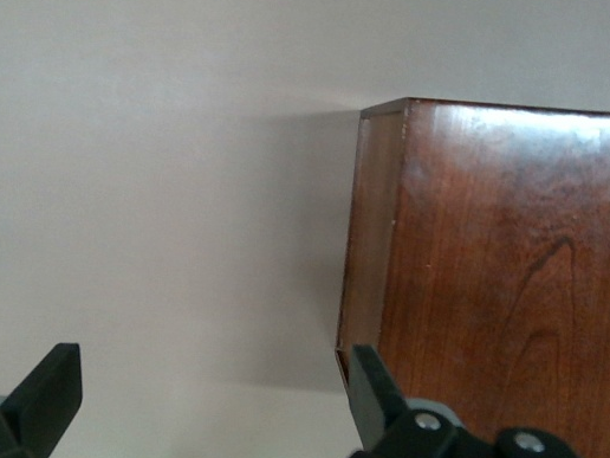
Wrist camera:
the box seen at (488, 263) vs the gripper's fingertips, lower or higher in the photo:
higher
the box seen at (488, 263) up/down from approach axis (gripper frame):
down 22 mm
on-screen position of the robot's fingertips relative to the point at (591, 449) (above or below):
above
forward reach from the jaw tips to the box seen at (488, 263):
255 mm
